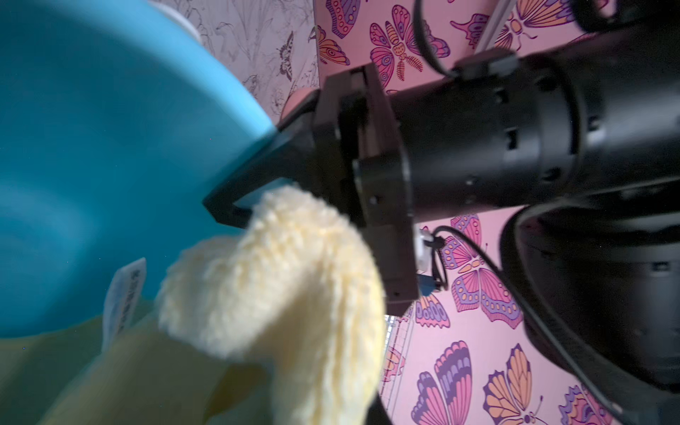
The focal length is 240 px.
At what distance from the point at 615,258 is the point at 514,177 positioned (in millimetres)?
46

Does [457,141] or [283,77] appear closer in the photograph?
[457,141]

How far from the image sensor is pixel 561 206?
109 mm

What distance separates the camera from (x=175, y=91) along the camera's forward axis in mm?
76

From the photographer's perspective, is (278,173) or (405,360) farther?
(405,360)

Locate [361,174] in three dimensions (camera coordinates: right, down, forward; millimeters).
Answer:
(7, -8, 62)

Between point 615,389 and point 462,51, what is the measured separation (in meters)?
0.661

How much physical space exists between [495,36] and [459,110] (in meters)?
0.590

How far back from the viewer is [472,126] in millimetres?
83

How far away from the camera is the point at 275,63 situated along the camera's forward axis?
483 mm

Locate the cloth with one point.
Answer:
(287, 275)

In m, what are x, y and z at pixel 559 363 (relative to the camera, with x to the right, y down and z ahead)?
(0.104, 0.067, 0.110)

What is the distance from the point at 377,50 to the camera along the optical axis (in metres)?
0.650

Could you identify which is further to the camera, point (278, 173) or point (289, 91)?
point (289, 91)

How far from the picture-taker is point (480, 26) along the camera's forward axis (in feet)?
1.697

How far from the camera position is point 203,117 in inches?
3.42

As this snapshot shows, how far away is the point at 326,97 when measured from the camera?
9.6cm

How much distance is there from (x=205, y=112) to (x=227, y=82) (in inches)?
0.52
